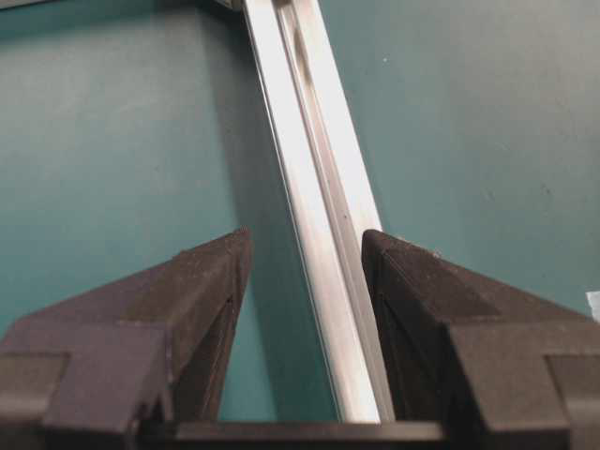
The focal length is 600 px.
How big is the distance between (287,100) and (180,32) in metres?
0.074

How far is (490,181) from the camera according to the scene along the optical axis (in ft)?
0.814

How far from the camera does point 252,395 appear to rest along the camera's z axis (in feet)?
0.714

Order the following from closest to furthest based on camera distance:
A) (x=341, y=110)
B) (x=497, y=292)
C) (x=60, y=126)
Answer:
(x=497, y=292), (x=341, y=110), (x=60, y=126)

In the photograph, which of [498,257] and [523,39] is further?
[523,39]

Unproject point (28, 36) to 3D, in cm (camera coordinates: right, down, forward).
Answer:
(-12.0, -8.6, 27.4)

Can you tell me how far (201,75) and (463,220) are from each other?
130mm

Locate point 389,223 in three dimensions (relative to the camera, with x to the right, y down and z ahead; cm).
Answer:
(4.1, 0.1, 24.2)

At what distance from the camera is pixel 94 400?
6.6cm

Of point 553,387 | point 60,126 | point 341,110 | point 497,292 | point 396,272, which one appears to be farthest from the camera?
point 60,126

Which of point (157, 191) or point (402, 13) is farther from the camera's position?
point (402, 13)

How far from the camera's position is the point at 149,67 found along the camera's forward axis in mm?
267

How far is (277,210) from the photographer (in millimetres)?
243

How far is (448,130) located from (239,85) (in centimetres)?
9.3

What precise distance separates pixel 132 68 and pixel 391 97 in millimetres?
116

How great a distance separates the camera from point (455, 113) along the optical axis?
260 mm

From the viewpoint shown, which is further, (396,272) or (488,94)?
(488,94)

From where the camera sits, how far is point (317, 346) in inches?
8.82

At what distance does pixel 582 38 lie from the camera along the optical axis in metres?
0.273

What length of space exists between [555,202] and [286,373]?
0.130 meters

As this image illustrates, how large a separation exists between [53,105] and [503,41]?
205 mm

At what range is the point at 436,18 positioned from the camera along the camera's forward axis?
278 millimetres

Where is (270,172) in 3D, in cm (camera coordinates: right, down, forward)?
(-0.8, -2.1, 24.9)
